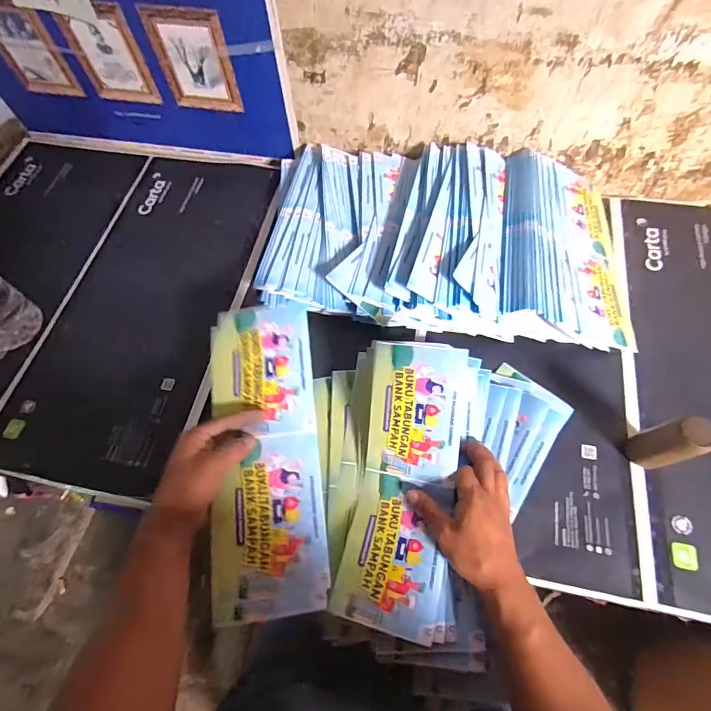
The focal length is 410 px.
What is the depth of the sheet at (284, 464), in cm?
43.8
